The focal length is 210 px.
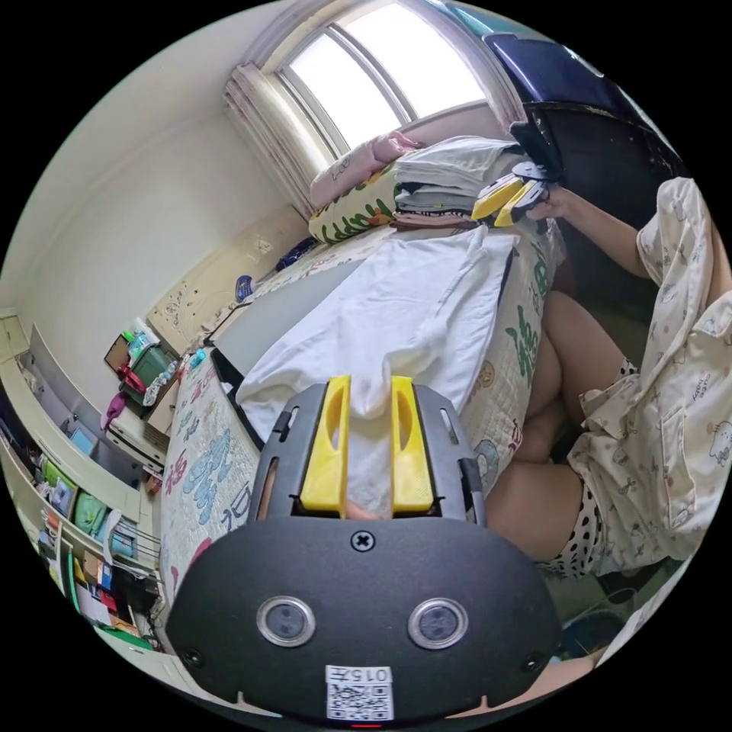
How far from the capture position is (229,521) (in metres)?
0.30

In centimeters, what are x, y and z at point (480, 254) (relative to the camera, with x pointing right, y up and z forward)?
(27.4, 28.7, 43.2)

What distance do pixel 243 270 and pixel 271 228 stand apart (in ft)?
2.91

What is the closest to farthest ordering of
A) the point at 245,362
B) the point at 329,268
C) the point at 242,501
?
the point at 242,501 < the point at 245,362 < the point at 329,268

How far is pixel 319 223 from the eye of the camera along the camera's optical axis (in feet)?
6.23

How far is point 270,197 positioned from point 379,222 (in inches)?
108.87

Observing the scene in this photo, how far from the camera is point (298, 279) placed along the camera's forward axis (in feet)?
4.69

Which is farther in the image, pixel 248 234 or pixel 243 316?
pixel 248 234

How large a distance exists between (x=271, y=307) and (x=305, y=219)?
9.907 feet

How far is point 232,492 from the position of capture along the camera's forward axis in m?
0.35

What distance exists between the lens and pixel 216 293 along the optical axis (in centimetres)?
256.8

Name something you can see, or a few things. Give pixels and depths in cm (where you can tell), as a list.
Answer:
- bed [205, 465]: 46.6 cm
- white shirt [396, 313]

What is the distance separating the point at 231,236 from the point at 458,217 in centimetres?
346.2

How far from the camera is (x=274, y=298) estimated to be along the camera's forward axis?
4.346 feet

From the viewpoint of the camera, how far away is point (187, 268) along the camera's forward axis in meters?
2.26

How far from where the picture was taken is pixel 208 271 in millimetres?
2454

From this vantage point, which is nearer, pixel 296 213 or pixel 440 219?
pixel 440 219

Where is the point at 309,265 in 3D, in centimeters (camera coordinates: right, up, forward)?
(-51.4, 92.2, 167.8)
